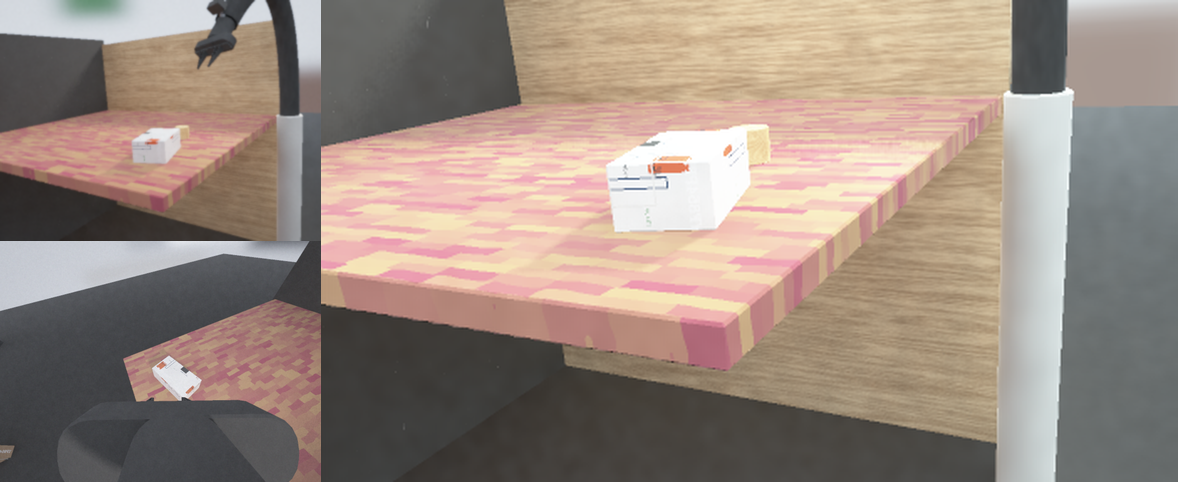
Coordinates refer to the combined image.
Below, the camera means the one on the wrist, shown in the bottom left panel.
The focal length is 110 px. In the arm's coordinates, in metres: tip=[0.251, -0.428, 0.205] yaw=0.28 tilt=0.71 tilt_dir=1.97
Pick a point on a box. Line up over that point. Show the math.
Box: at (176, 378)
Going straight down, the gripper lands at: (171, 426)
Gap right in the image ≈ 0.025 m
Gap up in the image ≈ 0.127 m
Image right, in the arm's axes = (cos(yaw), sin(yaw)) = (cos(0.28), sin(0.28)) = (0.961, 0.276)
Image up, in the arm's axes = (-sin(yaw), cos(yaw)) = (-0.276, 0.961)
Move = gap right × image right + gap up × image up = 0.025 × (0.961, 0.276) + 0.127 × (-0.276, 0.961) = (-0.011, 0.129) m
New position = tip + move = (0.251, -0.428) + (-0.011, 0.129) = (0.240, -0.299) m
Length of the move = √((-0.011)² + 0.129²) = 0.129 m
Lined up already (within 0.02 m)? 0.129 ≥ 0.02, so no
